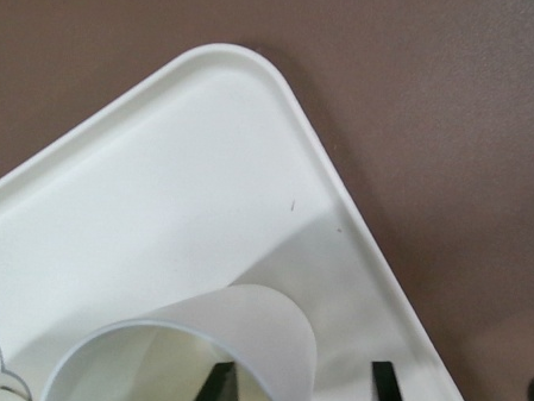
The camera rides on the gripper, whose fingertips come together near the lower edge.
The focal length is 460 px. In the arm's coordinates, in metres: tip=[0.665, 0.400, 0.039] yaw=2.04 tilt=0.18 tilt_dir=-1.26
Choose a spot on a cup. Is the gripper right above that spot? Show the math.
Cup: pixel (265, 327)
Where the gripper would land: (301, 383)
Gap right in the image ≈ -0.010 m
Gap up in the image ≈ 0.022 m
Image right, in the arm's axes = (cos(yaw), sin(yaw)) = (cos(2.04), sin(2.04)) = (-0.452, 0.892)
Image up, in the arm's axes = (-sin(yaw), cos(yaw)) = (-0.892, -0.452)
Move = gap right × image right + gap up × image up = -0.010 × (-0.452, 0.892) + 0.022 × (-0.892, -0.452) = (-0.015, -0.019) m
New position = tip + move = (0.665, 0.400) + (-0.015, -0.019) = (0.650, 0.381) m
Length of the move = √((-0.015)² + (-0.019)²) = 0.024 m
Lined up (within 0.02 m)? 0.024 ≥ 0.02, so no
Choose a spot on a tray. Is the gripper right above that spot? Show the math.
Tray: pixel (163, 167)
Where the gripper would land: (301, 383)
Gap right in the image ≈ -0.070 m
Gap up in the image ≈ 0.078 m
Image right, in the arm's axes = (cos(yaw), sin(yaw)) = (cos(2.04), sin(2.04)) = (-0.452, 0.892)
Image up, in the arm's axes = (-sin(yaw), cos(yaw)) = (-0.892, -0.452)
Move = gap right × image right + gap up × image up = -0.070 × (-0.452, 0.892) + 0.078 × (-0.892, -0.452) = (-0.038, -0.098) m
New position = tip + move = (0.665, 0.400) + (-0.038, -0.098) = (0.627, 0.302) m
Length of the move = √((-0.038)² + (-0.098)²) = 0.105 m
Lined up (within 0.02 m)? 0.105 ≥ 0.02, so no
